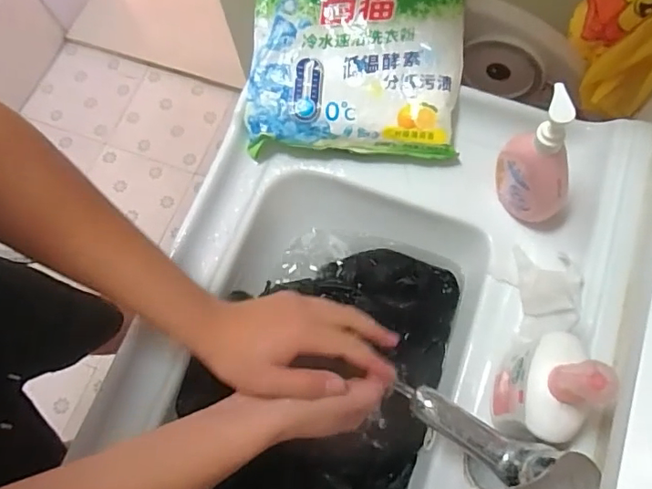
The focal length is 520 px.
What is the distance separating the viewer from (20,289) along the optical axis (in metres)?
0.719

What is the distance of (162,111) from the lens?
1.563 meters

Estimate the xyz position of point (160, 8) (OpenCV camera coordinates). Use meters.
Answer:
(-0.571, -0.816, 1.815)

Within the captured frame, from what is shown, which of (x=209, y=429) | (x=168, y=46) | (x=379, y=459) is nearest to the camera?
(x=209, y=429)

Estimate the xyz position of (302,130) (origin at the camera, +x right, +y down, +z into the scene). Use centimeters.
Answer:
(-2.8, -13.7, 61.8)

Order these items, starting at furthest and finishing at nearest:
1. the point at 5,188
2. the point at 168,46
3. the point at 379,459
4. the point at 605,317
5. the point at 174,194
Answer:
the point at 168,46 → the point at 174,194 → the point at 379,459 → the point at 605,317 → the point at 5,188

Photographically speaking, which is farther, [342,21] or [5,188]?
[342,21]

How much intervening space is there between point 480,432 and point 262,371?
0.183m

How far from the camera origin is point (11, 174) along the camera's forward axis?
37.6cm

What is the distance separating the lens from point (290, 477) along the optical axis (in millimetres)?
569

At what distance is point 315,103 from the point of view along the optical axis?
2.006 feet

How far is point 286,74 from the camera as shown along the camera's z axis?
0.624 meters

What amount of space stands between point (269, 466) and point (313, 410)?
18.8cm

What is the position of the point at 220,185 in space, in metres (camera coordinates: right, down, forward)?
(-0.125, -0.070, 0.622)

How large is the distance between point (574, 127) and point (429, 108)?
0.180 m

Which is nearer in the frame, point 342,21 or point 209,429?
point 209,429

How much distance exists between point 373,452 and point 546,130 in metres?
0.391

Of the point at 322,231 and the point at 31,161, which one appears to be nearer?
the point at 31,161

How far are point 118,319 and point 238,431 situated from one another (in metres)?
0.617

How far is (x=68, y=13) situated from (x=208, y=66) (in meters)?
0.495

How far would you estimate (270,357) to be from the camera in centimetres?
41.2

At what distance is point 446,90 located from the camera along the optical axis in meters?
0.605

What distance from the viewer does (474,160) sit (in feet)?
2.101
